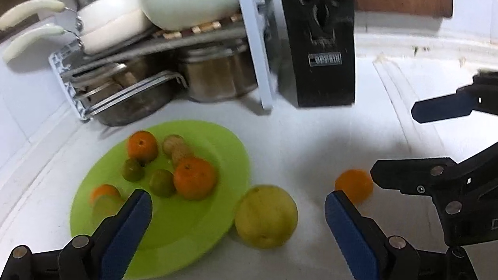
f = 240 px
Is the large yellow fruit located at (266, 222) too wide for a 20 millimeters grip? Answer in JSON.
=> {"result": true}
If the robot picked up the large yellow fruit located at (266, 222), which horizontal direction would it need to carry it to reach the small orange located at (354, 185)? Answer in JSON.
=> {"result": "right"}
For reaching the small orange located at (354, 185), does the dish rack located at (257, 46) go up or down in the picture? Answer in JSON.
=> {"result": "down"}
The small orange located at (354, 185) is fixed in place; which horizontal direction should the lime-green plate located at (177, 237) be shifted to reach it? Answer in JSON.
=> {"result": "right"}
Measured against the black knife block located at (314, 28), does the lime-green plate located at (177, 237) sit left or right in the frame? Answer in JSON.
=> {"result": "left"}
